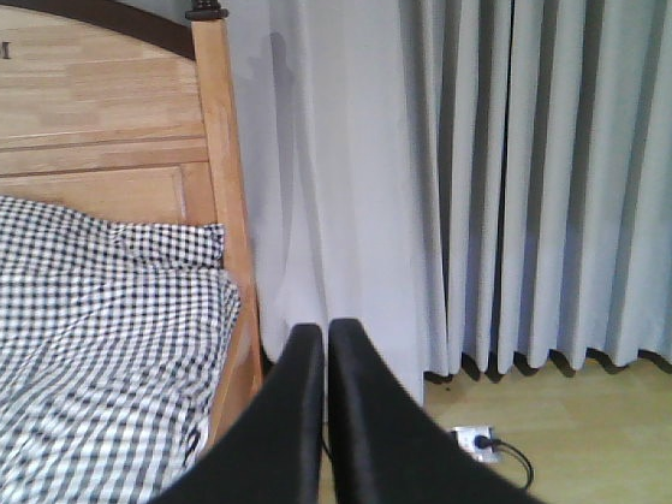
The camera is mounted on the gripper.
is there a bed here

Yes

Give the depth of the spot at [632, 355] relative to the camera.

Measured from the camera, the spot at [632, 355] is 5.7 ft away.

